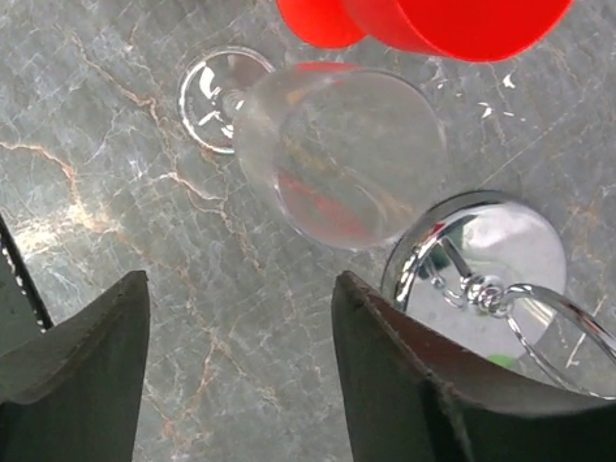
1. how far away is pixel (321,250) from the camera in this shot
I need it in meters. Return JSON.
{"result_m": 0.403}
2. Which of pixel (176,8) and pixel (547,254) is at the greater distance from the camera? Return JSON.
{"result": "pixel (547,254)"}
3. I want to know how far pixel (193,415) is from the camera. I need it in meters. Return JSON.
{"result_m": 0.412}
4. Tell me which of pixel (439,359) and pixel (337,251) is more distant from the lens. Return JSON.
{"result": "pixel (337,251)"}
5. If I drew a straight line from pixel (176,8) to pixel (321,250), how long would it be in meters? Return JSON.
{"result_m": 0.187}
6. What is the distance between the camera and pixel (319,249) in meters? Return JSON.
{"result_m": 0.402}
